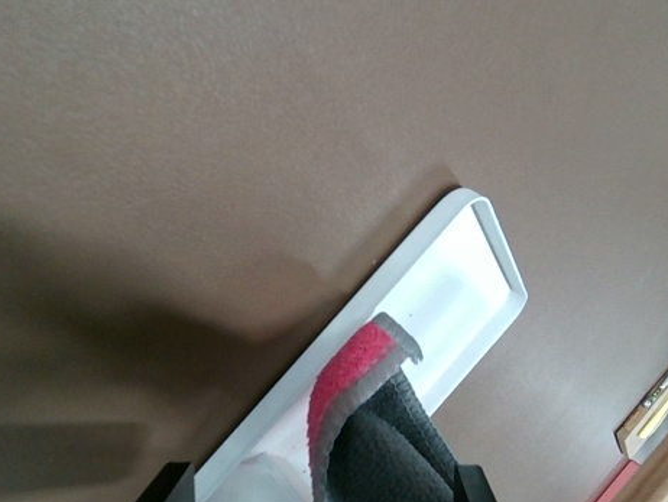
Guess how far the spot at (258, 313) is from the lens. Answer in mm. Roughly 161 millimetres.
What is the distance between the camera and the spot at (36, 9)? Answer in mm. Roughly 89 millimetres.
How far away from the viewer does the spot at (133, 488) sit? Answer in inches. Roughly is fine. Roughly 7 inches.
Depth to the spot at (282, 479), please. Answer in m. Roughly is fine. Roughly 0.22 metres.
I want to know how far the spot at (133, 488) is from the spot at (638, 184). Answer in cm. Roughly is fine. Roughly 29 centimetres.
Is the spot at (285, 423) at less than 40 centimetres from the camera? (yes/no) Yes.
